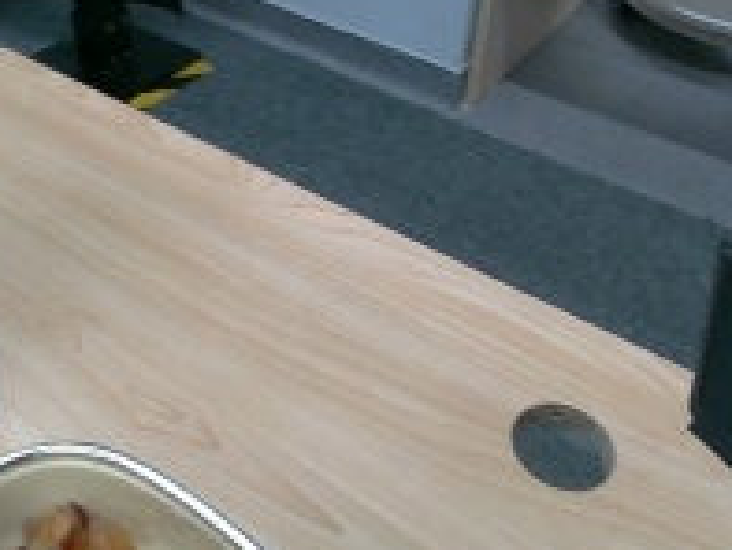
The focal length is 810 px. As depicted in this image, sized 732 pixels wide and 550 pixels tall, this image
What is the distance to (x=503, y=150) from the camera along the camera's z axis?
163.0 centimetres

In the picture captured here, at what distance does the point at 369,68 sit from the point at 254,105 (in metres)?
0.28

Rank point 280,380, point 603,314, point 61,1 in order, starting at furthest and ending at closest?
point 61,1, point 603,314, point 280,380

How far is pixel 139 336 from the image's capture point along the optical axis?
442 millimetres

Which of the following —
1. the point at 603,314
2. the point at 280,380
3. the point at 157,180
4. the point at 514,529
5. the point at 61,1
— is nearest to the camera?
the point at 514,529

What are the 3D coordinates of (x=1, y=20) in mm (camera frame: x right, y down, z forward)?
(-860, -602, 1787)

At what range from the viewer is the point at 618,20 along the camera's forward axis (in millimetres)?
2048

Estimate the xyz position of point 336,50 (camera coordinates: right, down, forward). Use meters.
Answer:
(-0.070, -0.512, 1.812)

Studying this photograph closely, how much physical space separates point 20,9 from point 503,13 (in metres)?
1.13

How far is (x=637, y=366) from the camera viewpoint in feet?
1.50

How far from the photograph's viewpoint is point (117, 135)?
57.2 centimetres

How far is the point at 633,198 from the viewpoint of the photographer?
1.55m

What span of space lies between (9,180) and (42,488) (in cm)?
34.5

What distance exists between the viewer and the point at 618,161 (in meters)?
1.63

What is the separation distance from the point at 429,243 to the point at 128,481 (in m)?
1.20

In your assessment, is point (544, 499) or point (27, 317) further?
point (27, 317)

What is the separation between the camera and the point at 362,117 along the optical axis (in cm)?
168.4

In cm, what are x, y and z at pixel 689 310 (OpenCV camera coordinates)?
(50.6, 5.3, 135.0)

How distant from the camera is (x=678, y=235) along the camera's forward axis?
147.7cm

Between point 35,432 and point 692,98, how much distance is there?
67.77 inches

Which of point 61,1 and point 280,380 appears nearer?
point 280,380

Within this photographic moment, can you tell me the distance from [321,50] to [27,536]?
5.586 ft
